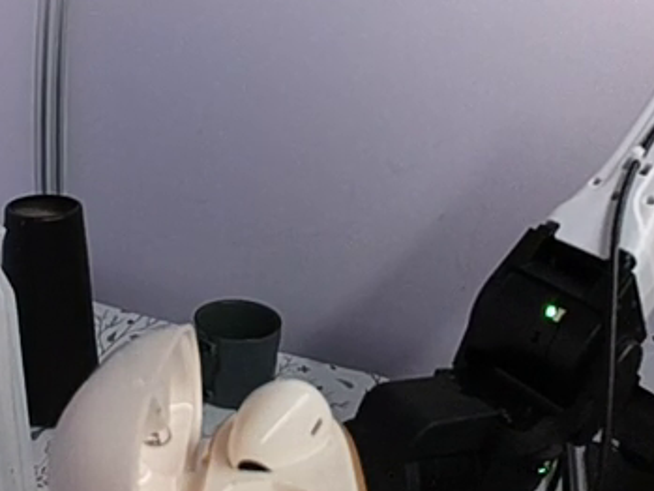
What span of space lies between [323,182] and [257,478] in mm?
675

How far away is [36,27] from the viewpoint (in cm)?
75.9

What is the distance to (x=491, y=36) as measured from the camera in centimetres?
64.6

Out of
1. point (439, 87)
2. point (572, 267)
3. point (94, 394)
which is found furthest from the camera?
point (439, 87)

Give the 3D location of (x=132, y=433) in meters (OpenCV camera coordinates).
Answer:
(-0.021, 0.021, 0.067)

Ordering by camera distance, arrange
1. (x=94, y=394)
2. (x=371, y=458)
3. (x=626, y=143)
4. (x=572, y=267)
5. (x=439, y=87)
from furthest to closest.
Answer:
(x=439, y=87) > (x=626, y=143) > (x=572, y=267) > (x=371, y=458) > (x=94, y=394)

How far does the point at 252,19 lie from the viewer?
0.71 metres

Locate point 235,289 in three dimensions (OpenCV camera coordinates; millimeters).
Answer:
(-119, 57, 822)

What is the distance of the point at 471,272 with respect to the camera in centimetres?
73.0

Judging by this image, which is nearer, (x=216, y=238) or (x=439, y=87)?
(x=439, y=87)

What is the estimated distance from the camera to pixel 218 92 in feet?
2.46

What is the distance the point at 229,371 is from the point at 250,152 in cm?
27.6

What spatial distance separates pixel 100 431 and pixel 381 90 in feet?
2.18

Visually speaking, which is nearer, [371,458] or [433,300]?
[371,458]

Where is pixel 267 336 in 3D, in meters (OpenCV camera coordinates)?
(-0.063, 0.097, 0.674)

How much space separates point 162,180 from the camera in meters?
0.81

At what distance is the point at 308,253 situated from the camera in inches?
30.65

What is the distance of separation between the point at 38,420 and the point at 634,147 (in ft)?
1.79

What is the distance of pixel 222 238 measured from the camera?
806mm

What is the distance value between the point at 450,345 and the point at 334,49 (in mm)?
375

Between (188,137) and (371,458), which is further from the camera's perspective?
(188,137)

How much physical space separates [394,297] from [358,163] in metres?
0.17

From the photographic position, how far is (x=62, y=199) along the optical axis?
54.9 cm
